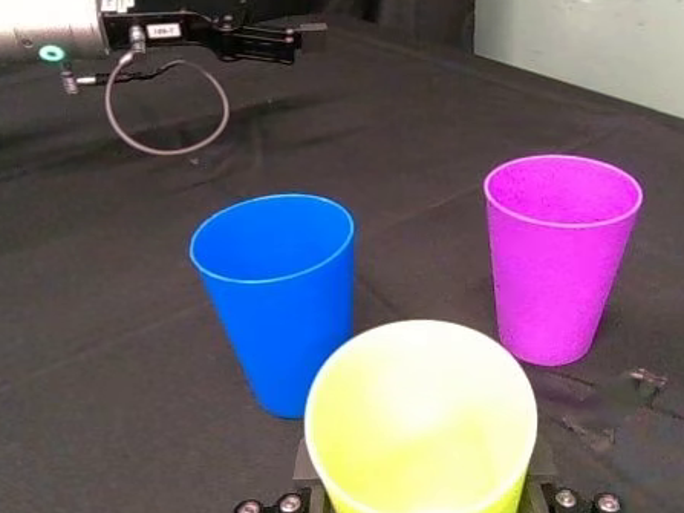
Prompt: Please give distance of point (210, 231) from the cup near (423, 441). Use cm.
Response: about 12.2 cm

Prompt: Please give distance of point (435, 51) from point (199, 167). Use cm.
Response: about 35.4 cm

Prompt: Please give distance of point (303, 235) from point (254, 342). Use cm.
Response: about 5.7 cm

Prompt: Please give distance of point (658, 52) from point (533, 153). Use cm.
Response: about 44.4 cm

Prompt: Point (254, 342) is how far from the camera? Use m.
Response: about 0.234 m

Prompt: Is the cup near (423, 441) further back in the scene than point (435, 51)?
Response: no

